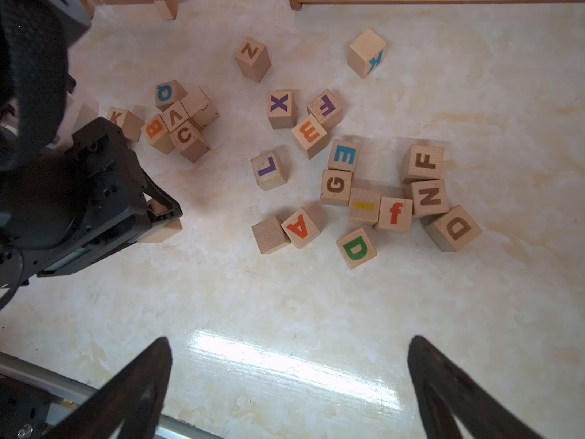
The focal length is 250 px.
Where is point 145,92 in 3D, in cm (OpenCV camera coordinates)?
(-21.5, -17.2, 34.9)

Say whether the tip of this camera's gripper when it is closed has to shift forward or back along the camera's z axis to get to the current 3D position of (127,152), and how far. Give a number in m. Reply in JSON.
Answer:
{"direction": "forward", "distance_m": 0.052}

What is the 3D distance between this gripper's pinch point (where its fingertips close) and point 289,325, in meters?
0.183

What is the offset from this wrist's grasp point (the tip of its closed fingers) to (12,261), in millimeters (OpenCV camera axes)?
(-169, -24, 49)

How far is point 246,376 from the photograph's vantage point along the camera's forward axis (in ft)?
0.884

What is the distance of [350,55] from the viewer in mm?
289

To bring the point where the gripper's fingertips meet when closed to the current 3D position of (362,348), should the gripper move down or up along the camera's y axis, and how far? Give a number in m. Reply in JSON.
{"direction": "down", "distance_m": 0.074}

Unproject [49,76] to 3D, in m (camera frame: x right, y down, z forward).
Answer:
(-0.077, -0.042, 0.074)

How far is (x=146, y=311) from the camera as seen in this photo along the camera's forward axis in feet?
0.981

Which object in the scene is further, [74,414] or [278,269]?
[278,269]

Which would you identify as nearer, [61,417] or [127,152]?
[127,152]

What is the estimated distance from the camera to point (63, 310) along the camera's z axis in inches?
12.50

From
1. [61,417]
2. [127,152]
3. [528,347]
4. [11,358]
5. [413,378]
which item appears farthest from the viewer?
[11,358]

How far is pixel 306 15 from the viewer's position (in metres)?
0.325

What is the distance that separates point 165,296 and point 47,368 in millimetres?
180

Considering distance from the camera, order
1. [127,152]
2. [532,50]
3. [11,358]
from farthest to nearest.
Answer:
[11,358]
[532,50]
[127,152]

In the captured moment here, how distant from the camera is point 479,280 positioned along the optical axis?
248 mm

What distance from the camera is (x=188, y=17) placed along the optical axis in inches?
14.09

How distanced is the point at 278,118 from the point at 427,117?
16.9 cm

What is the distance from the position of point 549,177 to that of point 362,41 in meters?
0.233

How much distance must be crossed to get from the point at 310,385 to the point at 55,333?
333 millimetres

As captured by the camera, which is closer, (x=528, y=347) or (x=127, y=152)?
(x=127, y=152)

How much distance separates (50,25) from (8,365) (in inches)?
17.49

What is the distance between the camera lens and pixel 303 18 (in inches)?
12.79

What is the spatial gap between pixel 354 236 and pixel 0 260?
259 mm

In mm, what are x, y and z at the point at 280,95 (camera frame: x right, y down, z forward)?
(-14, -133, 280)

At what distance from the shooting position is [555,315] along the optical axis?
0.234 meters
